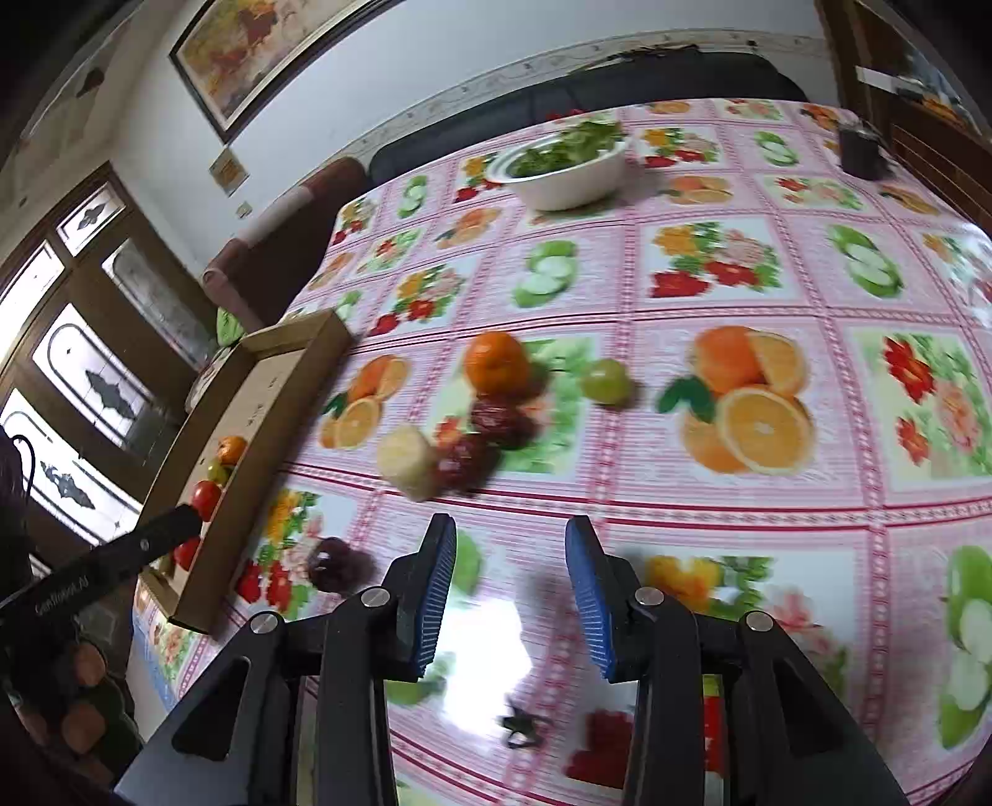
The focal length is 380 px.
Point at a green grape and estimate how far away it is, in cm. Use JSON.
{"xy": [607, 384], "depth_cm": 17.3}
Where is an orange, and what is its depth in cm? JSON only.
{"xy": [497, 367], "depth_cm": 19.2}
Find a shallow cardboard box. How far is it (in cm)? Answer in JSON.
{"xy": [263, 393], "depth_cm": 34.8}
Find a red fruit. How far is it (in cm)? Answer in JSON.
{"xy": [204, 496], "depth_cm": 23.8}
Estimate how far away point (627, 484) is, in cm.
15.4
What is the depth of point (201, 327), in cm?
246.6
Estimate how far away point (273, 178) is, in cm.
164.2
